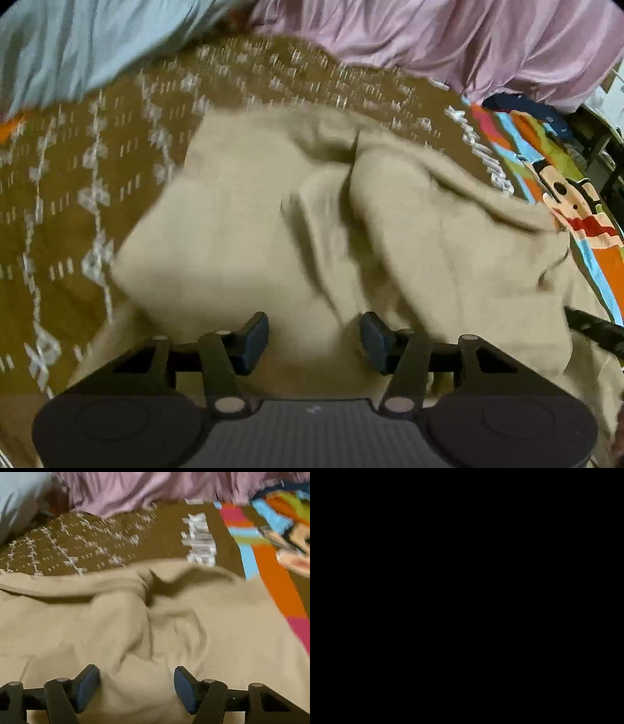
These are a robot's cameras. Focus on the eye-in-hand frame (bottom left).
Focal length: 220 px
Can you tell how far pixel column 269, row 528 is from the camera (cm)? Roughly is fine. 58 cm
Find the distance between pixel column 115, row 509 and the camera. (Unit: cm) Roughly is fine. 76 cm
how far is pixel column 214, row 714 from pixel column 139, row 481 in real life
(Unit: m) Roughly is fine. 0.88 m
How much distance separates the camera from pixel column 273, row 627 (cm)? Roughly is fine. 21 cm
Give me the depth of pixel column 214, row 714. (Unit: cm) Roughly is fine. 7 cm
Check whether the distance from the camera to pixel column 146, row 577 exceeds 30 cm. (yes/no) no
